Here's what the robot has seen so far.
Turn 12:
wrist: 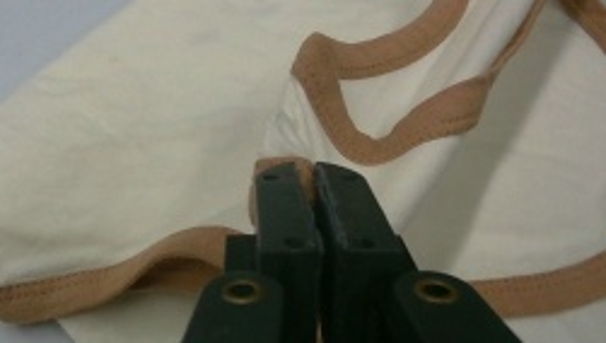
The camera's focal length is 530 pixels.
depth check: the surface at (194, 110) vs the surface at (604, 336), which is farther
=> It would be the surface at (194, 110).
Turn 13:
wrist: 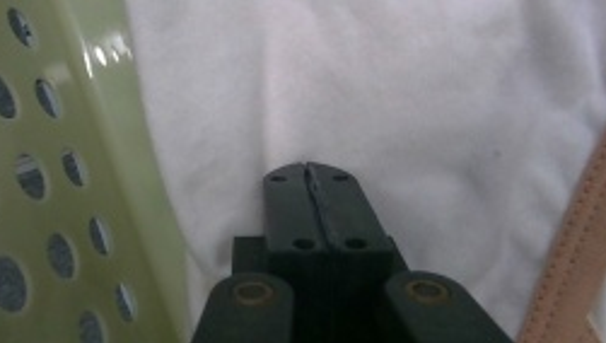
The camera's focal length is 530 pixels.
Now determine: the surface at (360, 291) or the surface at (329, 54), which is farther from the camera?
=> My answer is the surface at (329, 54).
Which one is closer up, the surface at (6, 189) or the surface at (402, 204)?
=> That's the surface at (6, 189).
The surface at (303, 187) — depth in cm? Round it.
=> About 10 cm from the camera.
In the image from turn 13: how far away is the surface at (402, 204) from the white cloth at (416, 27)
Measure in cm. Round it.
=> About 3 cm apart.
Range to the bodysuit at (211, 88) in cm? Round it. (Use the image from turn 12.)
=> It's roughly 21 cm from the lens.
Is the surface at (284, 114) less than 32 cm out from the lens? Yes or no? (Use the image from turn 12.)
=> yes
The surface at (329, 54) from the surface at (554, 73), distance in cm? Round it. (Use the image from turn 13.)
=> Somewhere around 4 cm.
